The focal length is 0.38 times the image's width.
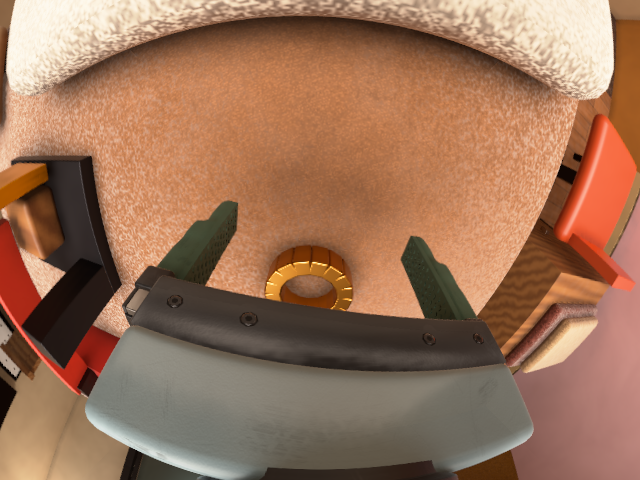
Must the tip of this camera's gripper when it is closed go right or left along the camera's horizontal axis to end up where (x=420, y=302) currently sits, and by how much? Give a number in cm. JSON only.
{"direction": "right", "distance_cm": 5.2}

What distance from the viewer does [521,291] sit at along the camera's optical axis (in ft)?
1.931

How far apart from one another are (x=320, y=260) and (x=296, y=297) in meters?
0.067

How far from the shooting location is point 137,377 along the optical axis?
0.113 ft

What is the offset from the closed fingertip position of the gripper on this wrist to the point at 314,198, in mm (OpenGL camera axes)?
(-7, 29, -45)

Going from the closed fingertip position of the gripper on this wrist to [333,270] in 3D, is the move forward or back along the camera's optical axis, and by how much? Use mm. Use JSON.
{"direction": "forward", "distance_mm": 50}

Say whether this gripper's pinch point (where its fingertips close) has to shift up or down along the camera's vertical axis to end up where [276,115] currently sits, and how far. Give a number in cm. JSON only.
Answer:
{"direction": "up", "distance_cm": 8.6}

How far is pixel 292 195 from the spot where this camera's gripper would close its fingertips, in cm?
5.9

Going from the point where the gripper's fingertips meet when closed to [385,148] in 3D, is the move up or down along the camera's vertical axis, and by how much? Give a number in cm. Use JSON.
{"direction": "up", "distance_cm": 6.5}

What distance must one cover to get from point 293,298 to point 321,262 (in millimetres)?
66

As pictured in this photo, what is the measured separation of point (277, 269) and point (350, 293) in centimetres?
6.9

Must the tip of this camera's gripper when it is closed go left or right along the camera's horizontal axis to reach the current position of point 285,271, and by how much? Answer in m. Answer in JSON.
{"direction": "left", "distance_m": 0.032}

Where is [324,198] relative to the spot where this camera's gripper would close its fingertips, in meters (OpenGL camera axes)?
(0.001, 0.029, -0.045)

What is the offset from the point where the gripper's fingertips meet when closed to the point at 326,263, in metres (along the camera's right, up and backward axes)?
(0.002, -0.024, -0.048)

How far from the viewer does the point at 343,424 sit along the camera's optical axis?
1.50 inches

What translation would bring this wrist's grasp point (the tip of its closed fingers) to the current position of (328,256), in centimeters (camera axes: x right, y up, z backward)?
(0.4, -1.9, -5.8)

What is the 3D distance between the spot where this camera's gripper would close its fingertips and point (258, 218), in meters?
0.079

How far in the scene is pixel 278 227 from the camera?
0.212 metres

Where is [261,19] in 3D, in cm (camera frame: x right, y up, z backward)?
(-4.2, 15.8, -12.2)

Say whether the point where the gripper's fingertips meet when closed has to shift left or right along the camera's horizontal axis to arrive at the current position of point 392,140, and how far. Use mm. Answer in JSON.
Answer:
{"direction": "right", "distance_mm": 52}
